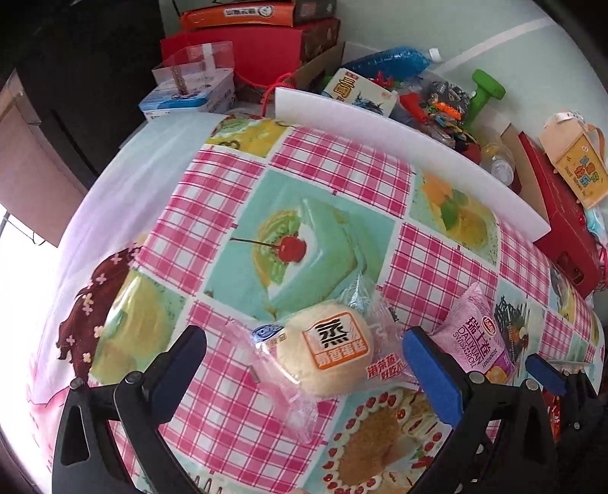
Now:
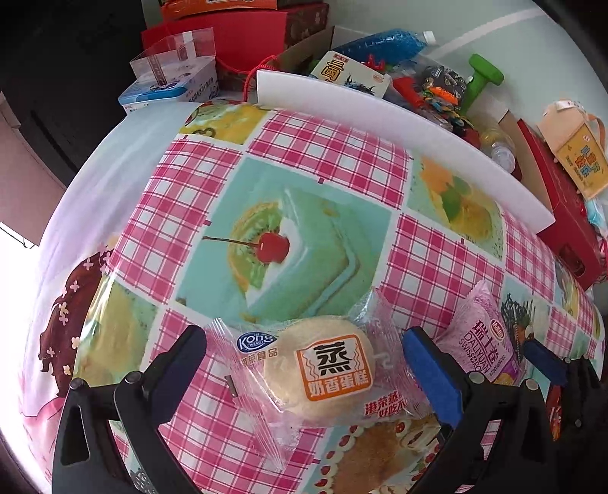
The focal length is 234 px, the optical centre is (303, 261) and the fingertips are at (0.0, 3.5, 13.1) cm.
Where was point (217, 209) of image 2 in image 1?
[243, 214]
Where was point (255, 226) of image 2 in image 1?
[277, 230]
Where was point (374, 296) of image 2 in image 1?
[378, 293]
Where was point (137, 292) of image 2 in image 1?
[167, 285]
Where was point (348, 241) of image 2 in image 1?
[357, 246]
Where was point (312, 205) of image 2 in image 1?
[327, 213]
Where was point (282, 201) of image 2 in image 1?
[301, 210]
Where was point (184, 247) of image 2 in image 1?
[213, 246]
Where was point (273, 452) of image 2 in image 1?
[285, 433]
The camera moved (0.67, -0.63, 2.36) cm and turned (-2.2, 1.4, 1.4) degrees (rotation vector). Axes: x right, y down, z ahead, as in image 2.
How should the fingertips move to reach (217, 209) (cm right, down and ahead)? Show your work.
Match in image 1: (243, 214)
Lens distortion: too large to triangulate
Depth ≈ 15.0 cm
Right of the camera ≈ -5.8 cm
Down from the camera ≈ -3.6 cm
Offset = (right, down, depth) - fingertips = (-5.8, -3.6, 15.0) - (0.0, 3.5, 13.1) = (-5.8, -7.1, 1.9) cm
Would the fingertips close on that exact spot? no
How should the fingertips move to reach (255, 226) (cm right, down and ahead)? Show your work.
Match in image 1: (277, 230)
Lens distortion: small
Without the rotation = (277, 230) rotated by (2.2, -1.4, -1.4) degrees = (270, 221)
Shift in x = 270 - 255 = 15 px
Pixels from centre = 270 - 303 = -33 px
Depth = (focal length × move right - pixels from centre × move ahead) / shift = (234 × 0.67 - (-33) × 2.36) / 15 = (156.78 - (-77.88)) / 15 = 234.66 / 15 = 15.6 cm
Right of the camera = (x - centre x) × depth / focal length = (255 - 303) × 15.6 / 234 = -3.2 cm
Down from the camera = (y - centre y) × depth / focal length = (226 - 261) × 15.6 / 234 = -2.3 cm
Offset = (right, down, depth) - fingertips = (-3.2, -2.3, 15.6) - (0.0, 3.5, 13.1) = (-3.2, -5.8, 2.5) cm
Would the fingertips close on that exact spot? no
